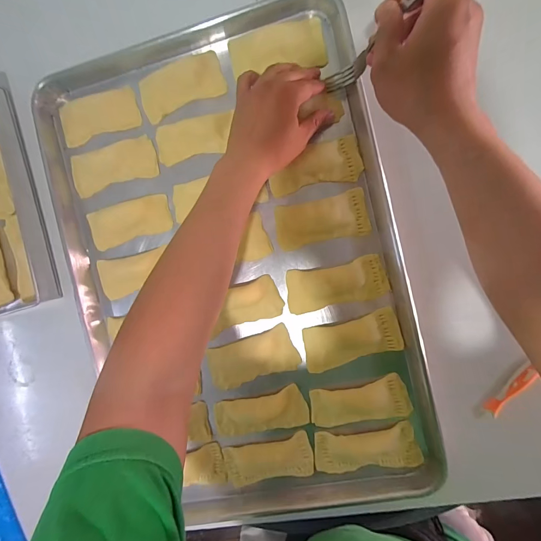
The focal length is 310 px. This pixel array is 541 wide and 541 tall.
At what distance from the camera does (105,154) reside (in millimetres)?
404

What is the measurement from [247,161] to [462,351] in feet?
1.111

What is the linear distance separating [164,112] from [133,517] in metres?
0.413

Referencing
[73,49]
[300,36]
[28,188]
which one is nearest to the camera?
[300,36]

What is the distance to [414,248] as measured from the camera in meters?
0.390

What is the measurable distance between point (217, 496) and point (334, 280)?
1.155 feet

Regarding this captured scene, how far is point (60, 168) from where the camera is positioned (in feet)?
1.339

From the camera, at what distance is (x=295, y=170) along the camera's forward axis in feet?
1.225

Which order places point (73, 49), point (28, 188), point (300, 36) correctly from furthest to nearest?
point (73, 49) → point (28, 188) → point (300, 36)

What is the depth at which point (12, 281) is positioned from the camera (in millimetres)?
433

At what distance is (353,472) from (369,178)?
0.371 m

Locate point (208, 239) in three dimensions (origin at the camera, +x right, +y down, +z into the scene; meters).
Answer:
(-0.056, -0.028, 0.276)

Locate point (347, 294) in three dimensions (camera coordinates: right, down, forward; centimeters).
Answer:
(9.3, 2.9, 37.9)

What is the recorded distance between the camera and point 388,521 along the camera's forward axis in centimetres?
42.8

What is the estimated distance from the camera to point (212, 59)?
380mm

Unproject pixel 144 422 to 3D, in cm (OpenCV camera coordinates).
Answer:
(-9.3, 11.3, 22.9)

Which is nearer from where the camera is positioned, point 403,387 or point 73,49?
point 403,387

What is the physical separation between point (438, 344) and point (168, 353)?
326 mm

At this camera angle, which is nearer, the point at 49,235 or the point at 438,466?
the point at 438,466

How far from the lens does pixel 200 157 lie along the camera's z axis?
392 millimetres

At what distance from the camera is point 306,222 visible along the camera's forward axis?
37.7 cm

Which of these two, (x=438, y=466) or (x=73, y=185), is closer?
(x=438, y=466)

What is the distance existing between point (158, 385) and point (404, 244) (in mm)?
322
